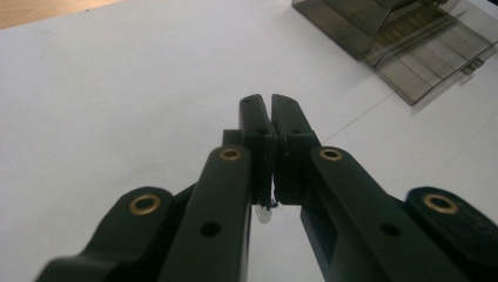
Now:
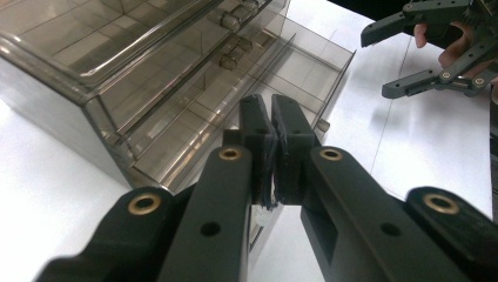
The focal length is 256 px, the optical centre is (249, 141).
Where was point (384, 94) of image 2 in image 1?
out of view
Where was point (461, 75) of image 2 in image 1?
out of view
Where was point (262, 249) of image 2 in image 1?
[424, 108]
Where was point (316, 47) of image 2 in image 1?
[479, 24]
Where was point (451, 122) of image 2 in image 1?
out of view
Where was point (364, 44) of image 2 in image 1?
out of view
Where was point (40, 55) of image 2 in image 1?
out of view
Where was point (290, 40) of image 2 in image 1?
[457, 17]
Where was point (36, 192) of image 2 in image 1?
[307, 42]
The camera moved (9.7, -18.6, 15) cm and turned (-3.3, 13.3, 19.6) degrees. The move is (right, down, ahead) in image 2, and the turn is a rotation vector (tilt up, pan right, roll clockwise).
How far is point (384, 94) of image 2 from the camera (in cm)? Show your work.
Same point in image 1: out of view, so can't triangulate
Estimated depth ≈ 23.6 cm
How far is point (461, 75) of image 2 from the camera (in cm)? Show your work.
Same point in image 1: out of view, so can't triangulate
Estimated depth ≈ 21.1 cm
